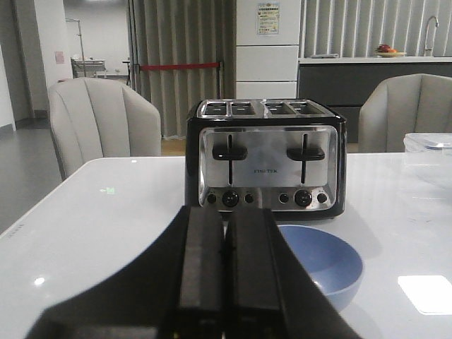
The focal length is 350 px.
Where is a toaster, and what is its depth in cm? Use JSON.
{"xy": [263, 153], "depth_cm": 53.1}
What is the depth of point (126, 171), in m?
0.81
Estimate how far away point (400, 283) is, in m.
0.42
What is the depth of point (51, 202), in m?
0.65
